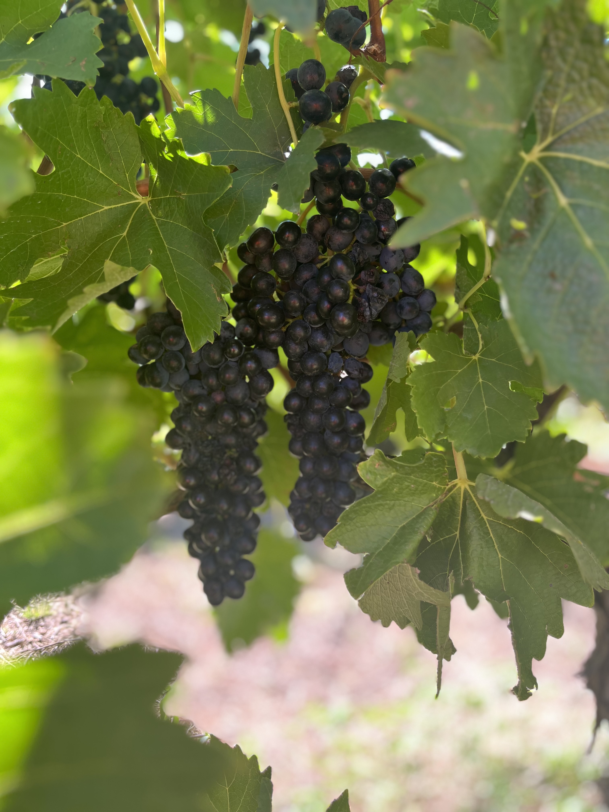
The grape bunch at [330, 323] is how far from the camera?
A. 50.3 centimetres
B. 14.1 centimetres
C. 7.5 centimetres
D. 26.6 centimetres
A.
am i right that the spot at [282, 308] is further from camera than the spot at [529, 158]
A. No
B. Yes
B.
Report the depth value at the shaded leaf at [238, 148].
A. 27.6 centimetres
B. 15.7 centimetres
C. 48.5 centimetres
C.
